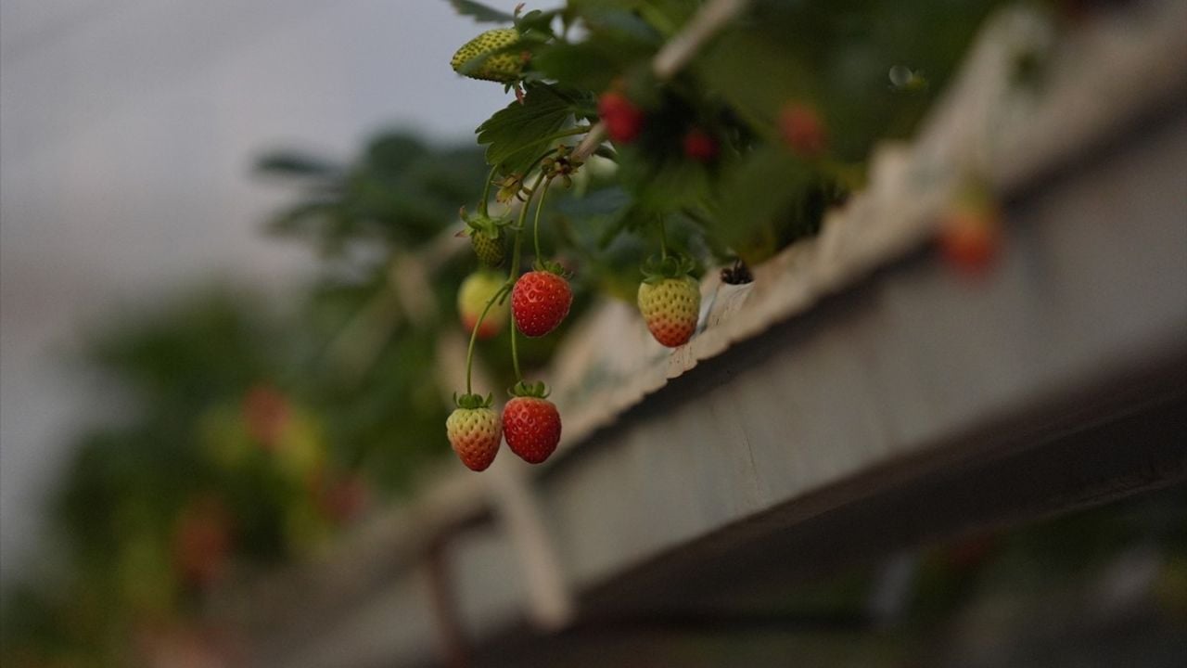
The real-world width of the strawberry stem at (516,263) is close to 0.2 centimeters.
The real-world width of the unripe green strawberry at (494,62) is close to 2.3 centimeters.
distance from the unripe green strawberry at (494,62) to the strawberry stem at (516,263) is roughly 9.2 centimeters
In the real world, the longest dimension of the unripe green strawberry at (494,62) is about 3.2 centimeters.
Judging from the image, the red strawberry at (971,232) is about 3.6 centimeters long.
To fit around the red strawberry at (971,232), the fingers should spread 2.5 centimeters.
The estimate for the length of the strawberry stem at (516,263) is 10.0 centimeters.
